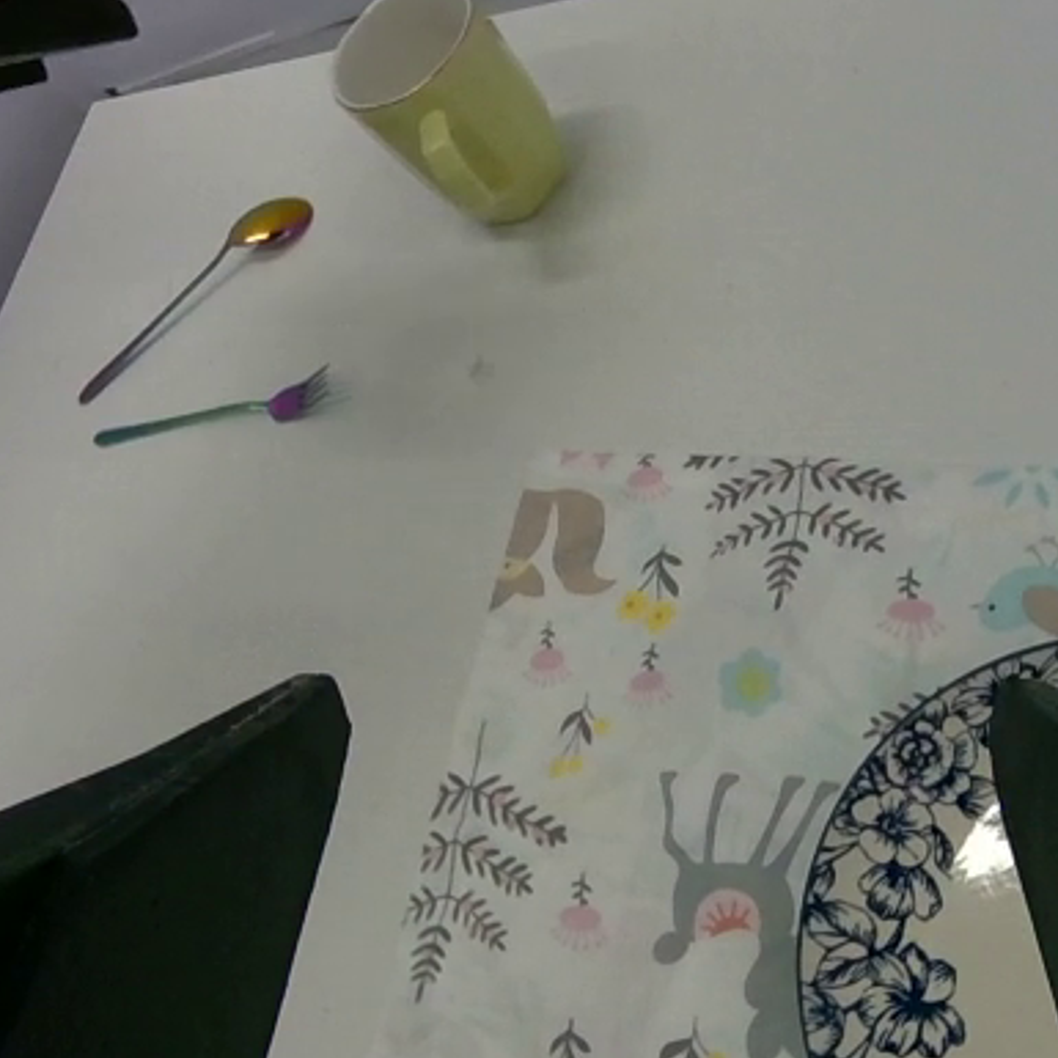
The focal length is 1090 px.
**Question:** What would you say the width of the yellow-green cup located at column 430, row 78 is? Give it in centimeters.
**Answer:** 7.4 centimeters

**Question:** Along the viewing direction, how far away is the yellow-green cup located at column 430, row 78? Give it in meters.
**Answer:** 0.495 meters

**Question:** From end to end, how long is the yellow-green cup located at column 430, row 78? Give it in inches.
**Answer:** 5.0 inches

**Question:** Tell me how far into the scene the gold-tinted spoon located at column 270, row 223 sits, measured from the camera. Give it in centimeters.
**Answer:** 68.5 centimeters

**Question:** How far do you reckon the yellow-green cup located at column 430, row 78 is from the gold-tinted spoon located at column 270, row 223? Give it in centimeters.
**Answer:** 23.8 centimeters

